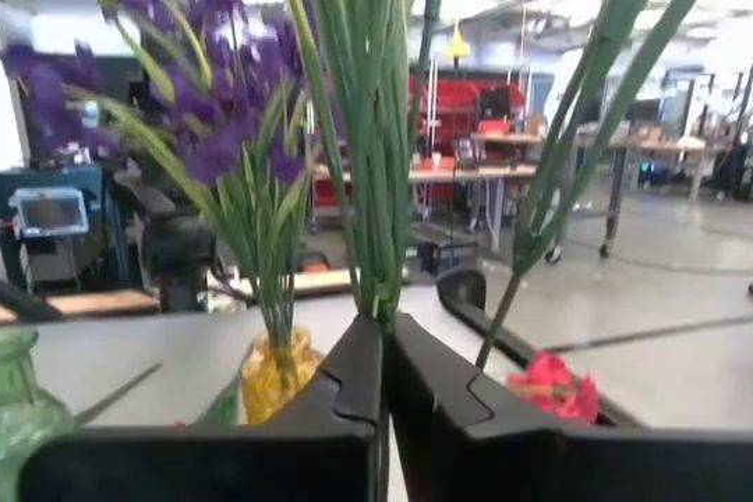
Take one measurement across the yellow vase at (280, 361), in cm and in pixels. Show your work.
Actual span ≈ 7.3 cm
Edge pixels: (243, 399), (309, 332)
Apparent span = √((309 - 243)² + (399 - 332)²) = 94 px
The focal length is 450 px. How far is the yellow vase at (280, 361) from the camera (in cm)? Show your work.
Depth = focal length × actual span / apparent span = 450 × 7.3 / 94 = 34.9 cm
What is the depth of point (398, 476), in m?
0.353
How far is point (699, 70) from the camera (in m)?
4.549
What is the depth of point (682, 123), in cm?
469.8
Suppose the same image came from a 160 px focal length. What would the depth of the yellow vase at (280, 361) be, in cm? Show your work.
Depth = focal length × actual span / apparent span = 160 × 7.3 / 94 = 12.4 cm
